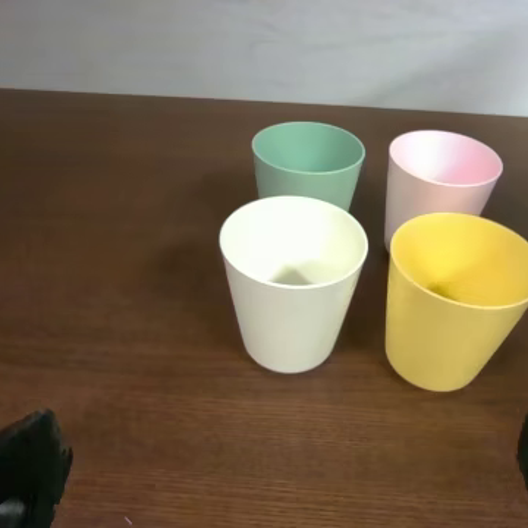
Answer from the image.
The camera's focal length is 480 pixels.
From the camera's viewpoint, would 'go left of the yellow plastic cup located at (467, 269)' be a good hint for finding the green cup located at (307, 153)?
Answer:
yes
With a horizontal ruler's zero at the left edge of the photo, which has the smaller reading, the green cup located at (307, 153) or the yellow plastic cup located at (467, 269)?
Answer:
the green cup
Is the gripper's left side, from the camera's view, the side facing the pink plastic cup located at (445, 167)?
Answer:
no
